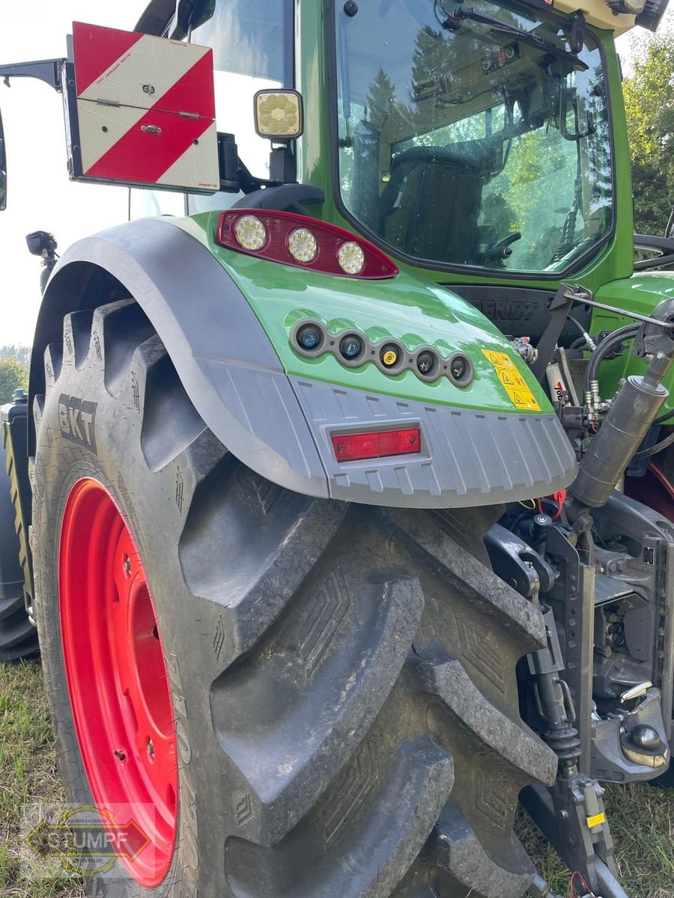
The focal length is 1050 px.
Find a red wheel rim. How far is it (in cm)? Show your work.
Position in the image: (116, 679)
Opposite edges: (84, 477), (152, 887)
Span in the image = √((152 − 84)² + (887 − 477)²) = 416 px
Physical span ≈ 90.1 cm
Depth = focal length × physical span / span in the image = 1050 × 90.1 / 416 = 227.4 cm
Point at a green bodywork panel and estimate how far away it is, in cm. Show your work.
Position in the image: (377, 319)
Opposite edges: (166, 220), (552, 408)
Span in the image = √((552 − 166)² + (408 − 220)²) = 429 px
Physical span ≈ 68.9 cm
Depth = focal length × physical span / span in the image = 1050 × 68.9 / 429 = 168.6 cm
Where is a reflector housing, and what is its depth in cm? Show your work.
Position in the image: (316, 229)
Opposite edges: (217, 221), (397, 269)
Span in the image = √((397 − 217)² + (269 − 221)²) = 186 px
Physical span ≈ 31.2 cm
Depth = focal length × physical span / span in the image = 1050 × 31.2 / 186 = 176.1 cm
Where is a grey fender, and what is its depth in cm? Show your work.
Position in the image: (295, 402)
Opposite edges: (57, 268), (560, 488)
Span in the image = √((560 − 57)² + (488 − 268)²) = 549 px
Physical span ≈ 82.8 cm
Depth = focal length × physical span / span in the image = 1050 × 82.8 / 549 = 158.4 cm
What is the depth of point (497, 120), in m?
2.446
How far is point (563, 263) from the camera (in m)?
2.595
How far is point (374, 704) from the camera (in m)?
1.521
